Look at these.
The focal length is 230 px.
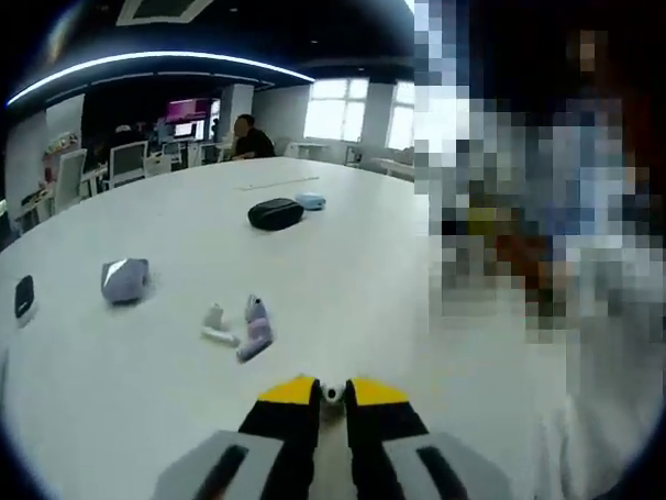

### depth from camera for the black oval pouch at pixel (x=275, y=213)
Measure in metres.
0.315

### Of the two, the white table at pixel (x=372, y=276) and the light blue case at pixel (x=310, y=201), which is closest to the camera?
white table

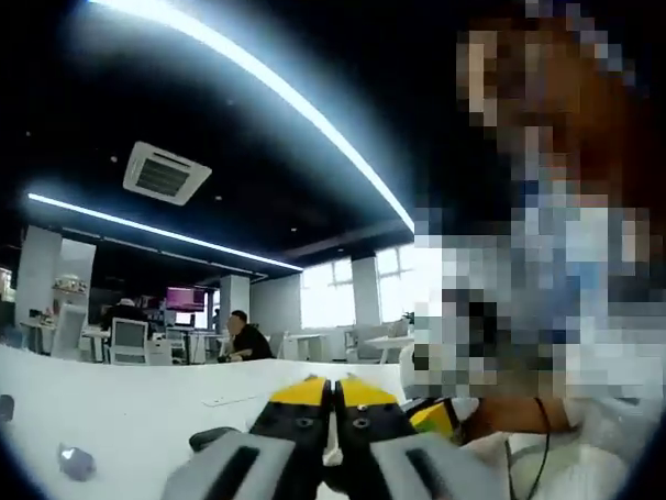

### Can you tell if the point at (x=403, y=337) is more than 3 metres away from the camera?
no

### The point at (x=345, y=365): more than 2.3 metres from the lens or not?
no

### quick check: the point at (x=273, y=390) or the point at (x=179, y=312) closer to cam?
point at (x=273, y=390)

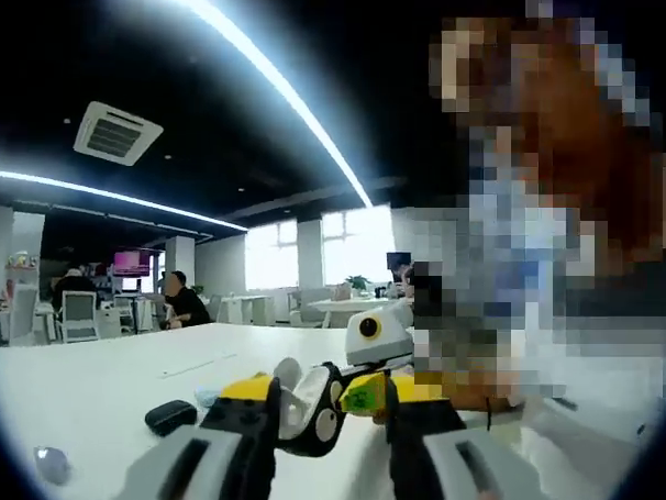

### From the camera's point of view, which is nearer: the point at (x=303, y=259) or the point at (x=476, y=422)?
point at (x=476, y=422)

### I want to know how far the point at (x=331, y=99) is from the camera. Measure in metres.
1.963

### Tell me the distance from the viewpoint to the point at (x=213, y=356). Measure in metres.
0.575

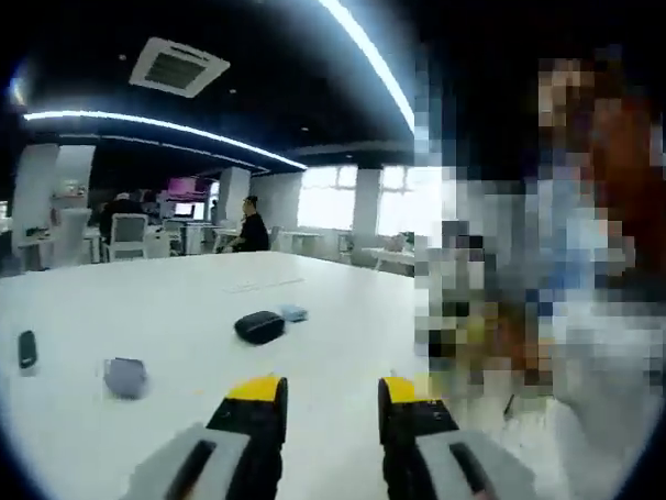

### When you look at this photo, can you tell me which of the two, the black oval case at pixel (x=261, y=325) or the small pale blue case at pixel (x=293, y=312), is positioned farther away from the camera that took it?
small pale blue case

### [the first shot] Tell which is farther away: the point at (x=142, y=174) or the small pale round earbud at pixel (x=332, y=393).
point at (x=142, y=174)

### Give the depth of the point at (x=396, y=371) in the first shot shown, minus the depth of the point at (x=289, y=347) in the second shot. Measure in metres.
-3.810

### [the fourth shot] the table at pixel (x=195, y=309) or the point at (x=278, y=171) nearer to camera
table at pixel (x=195, y=309)

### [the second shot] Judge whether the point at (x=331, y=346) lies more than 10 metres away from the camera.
no

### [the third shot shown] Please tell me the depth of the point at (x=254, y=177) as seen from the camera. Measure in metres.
3.319

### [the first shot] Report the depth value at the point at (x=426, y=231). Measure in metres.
0.396

